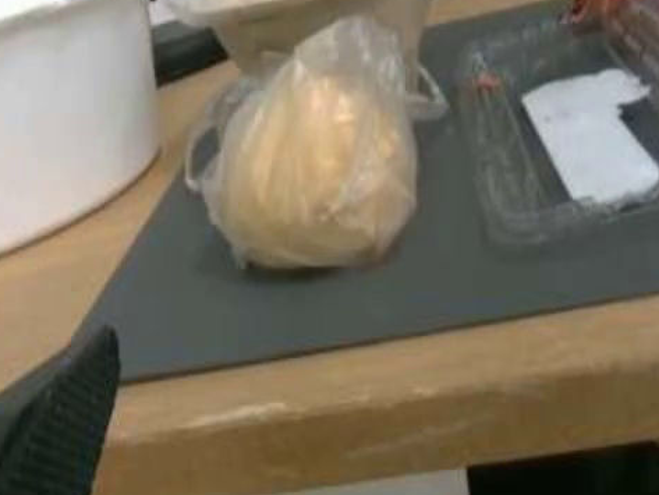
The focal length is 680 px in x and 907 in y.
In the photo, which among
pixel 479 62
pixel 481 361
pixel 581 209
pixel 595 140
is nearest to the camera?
pixel 481 361

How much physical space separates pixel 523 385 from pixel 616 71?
20.2cm

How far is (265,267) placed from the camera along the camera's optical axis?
0.280 meters

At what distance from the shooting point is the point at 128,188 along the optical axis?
413 millimetres

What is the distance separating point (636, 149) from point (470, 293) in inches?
3.74

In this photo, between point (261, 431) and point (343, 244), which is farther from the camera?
point (343, 244)

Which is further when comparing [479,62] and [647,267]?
[479,62]

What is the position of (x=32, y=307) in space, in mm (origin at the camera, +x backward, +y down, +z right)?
(-309, 21, -135)

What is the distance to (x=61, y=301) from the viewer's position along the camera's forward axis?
0.308 m

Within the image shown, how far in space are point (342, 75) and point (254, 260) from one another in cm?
6.4

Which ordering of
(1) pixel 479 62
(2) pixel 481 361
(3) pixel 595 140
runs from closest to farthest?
1. (2) pixel 481 361
2. (3) pixel 595 140
3. (1) pixel 479 62

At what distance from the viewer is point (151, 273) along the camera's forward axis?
303mm

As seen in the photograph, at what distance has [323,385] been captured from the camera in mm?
210

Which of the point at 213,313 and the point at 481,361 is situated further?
the point at 213,313

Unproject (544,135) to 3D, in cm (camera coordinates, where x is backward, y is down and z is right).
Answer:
(-30.9, -3.8, 9.8)

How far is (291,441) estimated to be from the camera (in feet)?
0.677

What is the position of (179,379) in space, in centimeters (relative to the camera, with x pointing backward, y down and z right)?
(-23.2, 3.4, -5.1)

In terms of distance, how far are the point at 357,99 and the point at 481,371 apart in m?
0.097

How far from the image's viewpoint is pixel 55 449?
0.098 m

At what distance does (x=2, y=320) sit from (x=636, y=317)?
0.261 m

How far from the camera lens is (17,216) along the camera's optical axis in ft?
1.184

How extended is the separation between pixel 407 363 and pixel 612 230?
0.285 feet

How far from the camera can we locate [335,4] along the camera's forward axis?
0.357 metres
